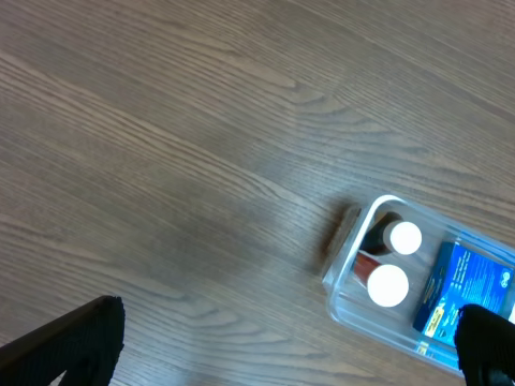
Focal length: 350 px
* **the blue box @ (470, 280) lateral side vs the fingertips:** right
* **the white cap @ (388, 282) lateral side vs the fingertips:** right
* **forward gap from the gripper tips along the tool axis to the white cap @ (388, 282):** 15 centimetres
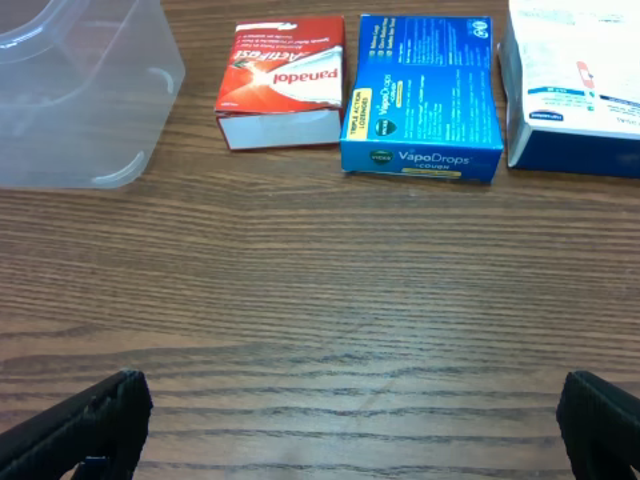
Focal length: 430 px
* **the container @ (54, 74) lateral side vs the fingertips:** left
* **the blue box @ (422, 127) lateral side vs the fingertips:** right
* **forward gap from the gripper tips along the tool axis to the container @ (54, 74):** 11 centimetres
